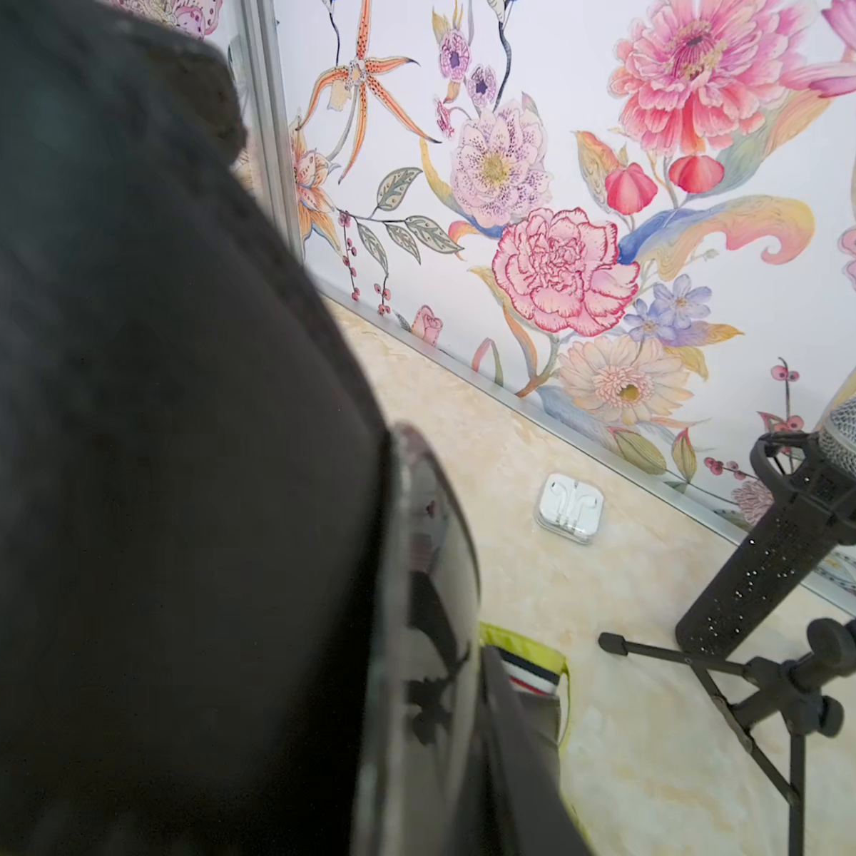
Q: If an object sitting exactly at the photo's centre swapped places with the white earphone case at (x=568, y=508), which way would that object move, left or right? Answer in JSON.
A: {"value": "right"}
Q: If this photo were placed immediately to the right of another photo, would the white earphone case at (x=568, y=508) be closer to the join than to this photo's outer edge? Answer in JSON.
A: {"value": "no"}
